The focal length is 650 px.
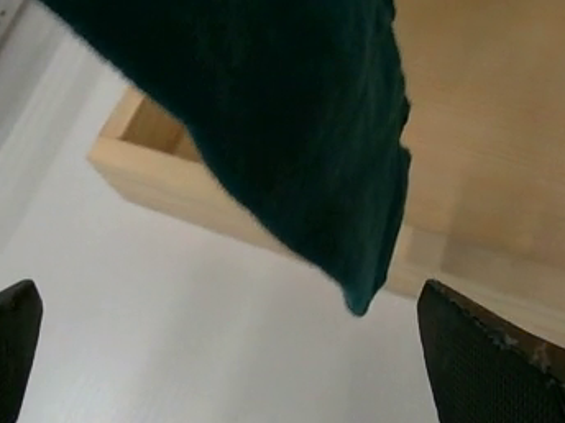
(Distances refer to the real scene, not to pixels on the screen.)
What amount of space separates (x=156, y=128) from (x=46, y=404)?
0.529ft

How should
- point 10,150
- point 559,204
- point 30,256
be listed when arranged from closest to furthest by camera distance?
point 559,204
point 30,256
point 10,150

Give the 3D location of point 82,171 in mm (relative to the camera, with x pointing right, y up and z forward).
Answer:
(-126, 25, 399)

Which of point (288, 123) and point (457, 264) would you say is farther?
point (457, 264)

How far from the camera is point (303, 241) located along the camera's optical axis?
0.507ft

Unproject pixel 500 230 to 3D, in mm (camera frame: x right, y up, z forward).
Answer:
(105, -9, 318)

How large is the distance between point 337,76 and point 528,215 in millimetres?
212

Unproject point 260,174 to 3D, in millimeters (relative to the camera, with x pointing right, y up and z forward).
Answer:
(-5, 7, 130)

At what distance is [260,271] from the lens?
1.118 ft

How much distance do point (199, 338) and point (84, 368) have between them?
6.6cm

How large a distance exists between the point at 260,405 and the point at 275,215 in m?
0.192

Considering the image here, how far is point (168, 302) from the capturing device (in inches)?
13.55

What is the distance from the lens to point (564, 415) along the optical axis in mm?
89

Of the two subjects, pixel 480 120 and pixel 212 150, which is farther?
pixel 480 120

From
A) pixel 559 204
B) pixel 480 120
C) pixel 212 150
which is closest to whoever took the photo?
pixel 212 150

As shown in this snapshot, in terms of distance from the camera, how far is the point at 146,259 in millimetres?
360

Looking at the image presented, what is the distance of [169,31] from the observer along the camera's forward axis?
96 millimetres

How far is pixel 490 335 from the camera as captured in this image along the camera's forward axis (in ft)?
0.379

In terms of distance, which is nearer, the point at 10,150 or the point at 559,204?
the point at 559,204

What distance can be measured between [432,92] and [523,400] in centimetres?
28.2

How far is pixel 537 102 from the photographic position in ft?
1.132

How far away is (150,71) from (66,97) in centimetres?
36.4

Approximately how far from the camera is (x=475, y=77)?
0.361 meters
